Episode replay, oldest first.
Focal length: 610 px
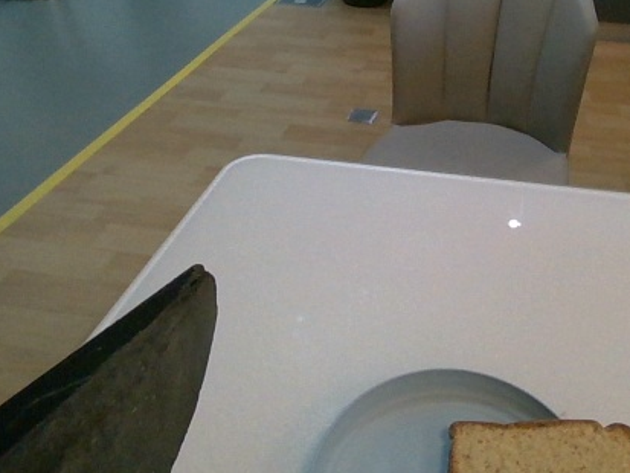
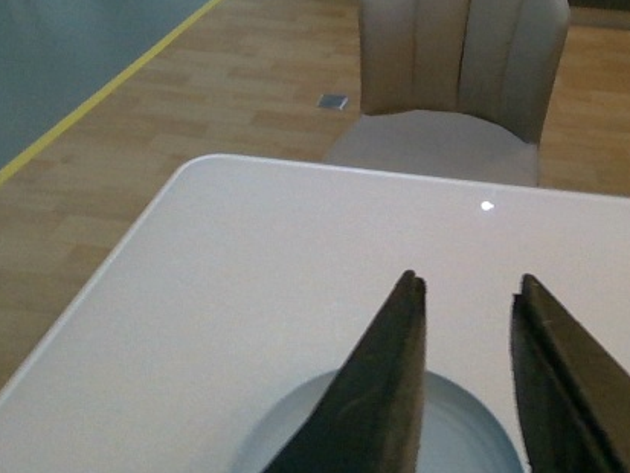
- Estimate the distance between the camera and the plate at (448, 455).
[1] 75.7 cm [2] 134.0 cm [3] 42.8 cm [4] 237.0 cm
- [3]
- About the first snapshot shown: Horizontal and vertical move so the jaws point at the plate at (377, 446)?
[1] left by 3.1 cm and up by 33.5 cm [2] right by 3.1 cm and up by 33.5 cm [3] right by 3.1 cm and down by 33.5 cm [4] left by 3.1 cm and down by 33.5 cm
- [4]
